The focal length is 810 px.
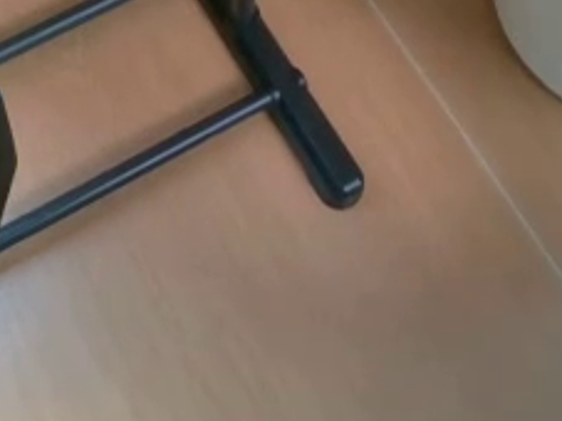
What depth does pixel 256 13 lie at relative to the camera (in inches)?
29.99

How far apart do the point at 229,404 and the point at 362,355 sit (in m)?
0.12

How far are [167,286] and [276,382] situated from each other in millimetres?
129

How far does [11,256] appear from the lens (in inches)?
28.74

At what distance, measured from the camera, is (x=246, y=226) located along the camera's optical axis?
0.75 meters

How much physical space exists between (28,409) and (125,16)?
38.4 centimetres

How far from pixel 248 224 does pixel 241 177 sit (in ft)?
0.15

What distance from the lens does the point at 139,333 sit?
0.72 meters

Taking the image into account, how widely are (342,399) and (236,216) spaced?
0.619ft

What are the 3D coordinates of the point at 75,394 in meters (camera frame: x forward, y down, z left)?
(0.703, 0.158, 0.178)

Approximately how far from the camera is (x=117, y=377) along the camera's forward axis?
709 mm

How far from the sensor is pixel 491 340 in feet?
2.43

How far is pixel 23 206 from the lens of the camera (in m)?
0.74

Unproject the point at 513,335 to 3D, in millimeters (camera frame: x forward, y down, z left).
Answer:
(743, 111, -209)

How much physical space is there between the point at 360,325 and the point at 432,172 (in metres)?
0.16

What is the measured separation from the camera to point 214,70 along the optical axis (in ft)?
2.59

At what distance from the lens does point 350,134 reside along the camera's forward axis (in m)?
0.78

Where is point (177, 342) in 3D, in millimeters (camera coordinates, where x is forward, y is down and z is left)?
(721, 116, 93)
